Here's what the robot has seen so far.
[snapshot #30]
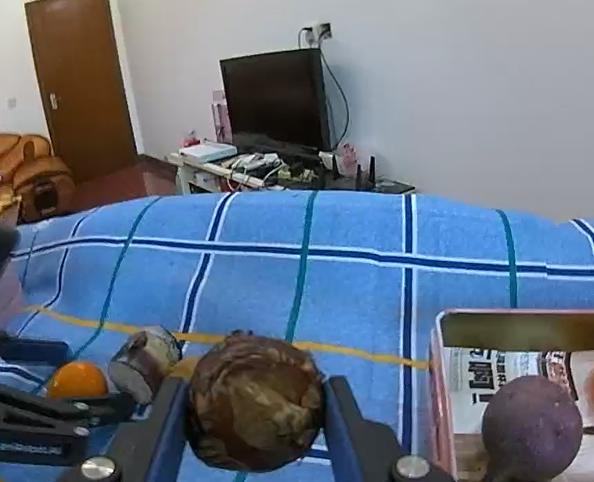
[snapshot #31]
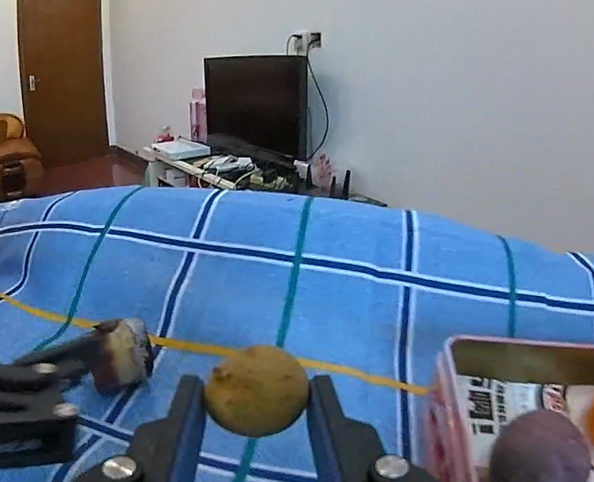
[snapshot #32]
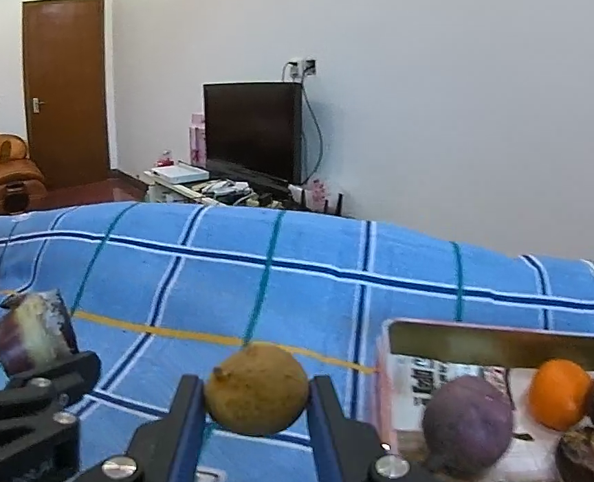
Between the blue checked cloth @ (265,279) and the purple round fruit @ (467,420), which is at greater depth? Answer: the blue checked cloth
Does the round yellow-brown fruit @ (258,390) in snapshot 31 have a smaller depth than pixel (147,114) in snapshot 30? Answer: yes
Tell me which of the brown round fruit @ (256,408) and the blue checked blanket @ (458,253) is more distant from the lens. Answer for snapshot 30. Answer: the blue checked blanket
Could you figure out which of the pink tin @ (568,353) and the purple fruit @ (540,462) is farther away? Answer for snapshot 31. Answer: the pink tin
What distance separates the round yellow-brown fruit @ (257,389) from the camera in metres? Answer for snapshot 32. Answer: 0.1 m
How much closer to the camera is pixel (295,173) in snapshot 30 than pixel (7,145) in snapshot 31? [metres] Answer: 1.1 m
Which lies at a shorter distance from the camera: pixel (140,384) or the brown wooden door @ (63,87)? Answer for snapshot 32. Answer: pixel (140,384)
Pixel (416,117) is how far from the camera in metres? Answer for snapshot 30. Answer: 1.5 m
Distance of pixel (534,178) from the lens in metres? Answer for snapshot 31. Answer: 1.1 m
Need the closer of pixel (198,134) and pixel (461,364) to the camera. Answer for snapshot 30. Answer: pixel (461,364)
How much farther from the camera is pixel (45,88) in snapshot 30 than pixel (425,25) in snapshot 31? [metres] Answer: 2.3 m
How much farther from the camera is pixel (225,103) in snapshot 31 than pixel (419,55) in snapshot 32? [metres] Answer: 0.7 m
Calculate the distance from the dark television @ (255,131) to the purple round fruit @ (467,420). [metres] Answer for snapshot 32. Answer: 1.9 m
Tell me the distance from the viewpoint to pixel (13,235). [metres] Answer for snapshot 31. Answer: 0.3 m
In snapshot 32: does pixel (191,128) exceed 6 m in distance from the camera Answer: no
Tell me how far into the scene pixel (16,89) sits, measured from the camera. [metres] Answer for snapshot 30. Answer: 3.3 m
